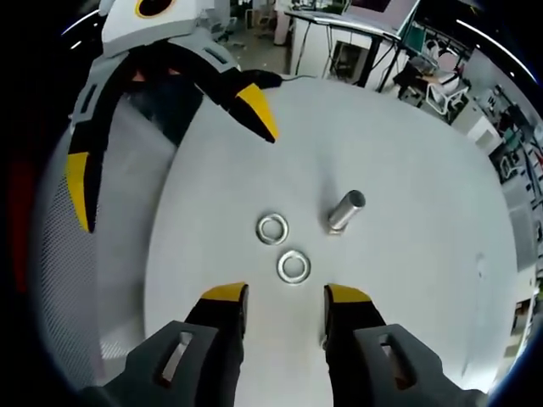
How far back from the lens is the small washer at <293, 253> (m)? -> 0.183
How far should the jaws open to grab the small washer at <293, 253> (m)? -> 0.035
